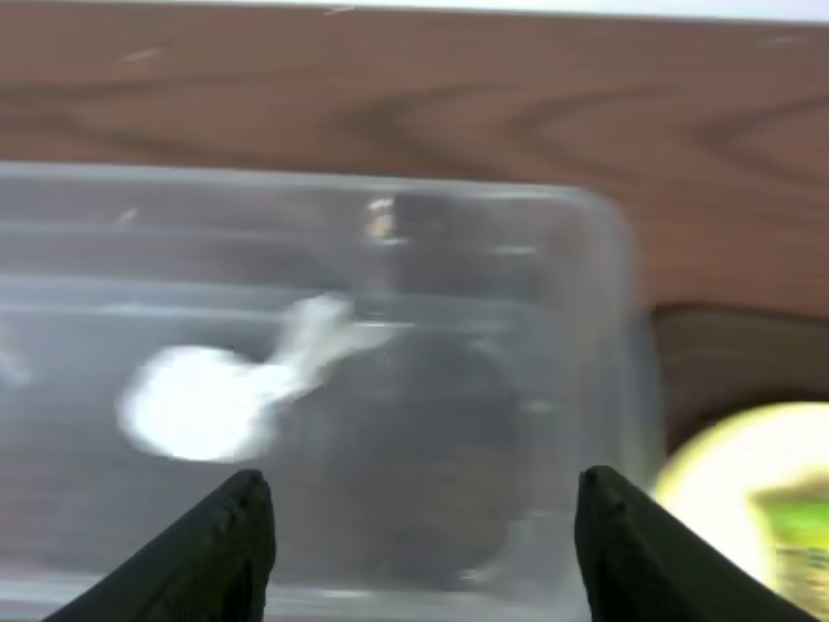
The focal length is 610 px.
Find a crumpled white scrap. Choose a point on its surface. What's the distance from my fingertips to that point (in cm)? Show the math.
Where the fingertips would meet: pixel (413, 500), depth: about 9.5 cm
Crumpled white scrap: pixel (198, 402), depth: about 25.5 cm
Ahead = object depth - fingertip depth = 25.5 - 9.5 = 16.0 cm
Right of the fingertips: about -9.1 cm
Down from the fingertips: about 1.6 cm
Total distance = sqrt(ahead^2 + right^2 + down^2) = sqrt(16.0^2 + (-9.1)^2 + 1.6^2) = 18.5 cm
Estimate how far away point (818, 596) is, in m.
0.228
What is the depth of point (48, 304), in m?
0.292
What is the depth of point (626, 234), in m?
0.317
